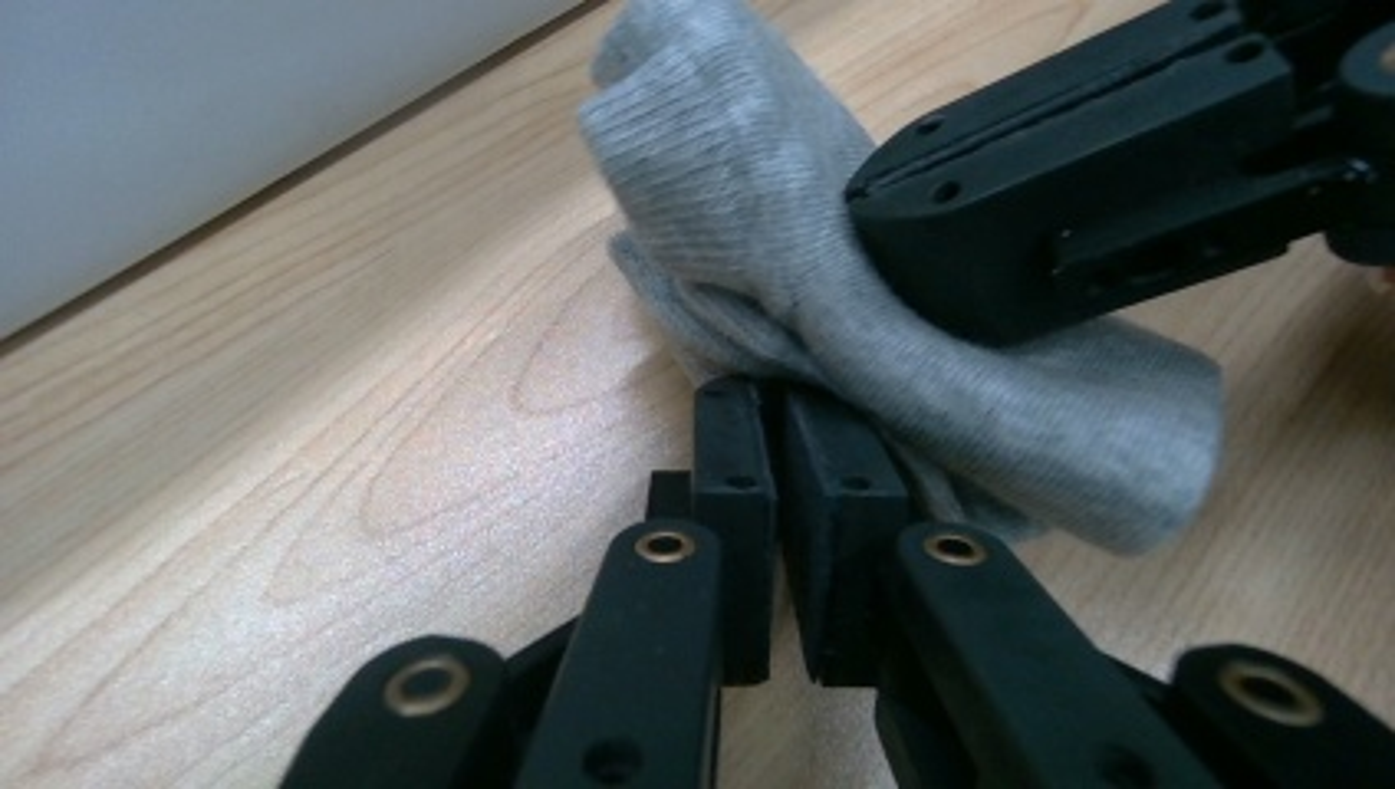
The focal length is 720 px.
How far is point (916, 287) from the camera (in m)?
0.081
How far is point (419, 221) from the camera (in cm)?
13.8
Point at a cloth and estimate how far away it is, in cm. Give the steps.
Position in the image: (1054, 432)
Opposite edges: (595, 95), (1170, 535)
Size in pixels = √((1170 - 595)² + (535 - 95)²) = 724 px
True size ≈ 7.7 cm
Distance = focal length × true size / size in pixels = 720 × 7.7 / 724 = 7.7 cm
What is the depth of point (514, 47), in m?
0.164
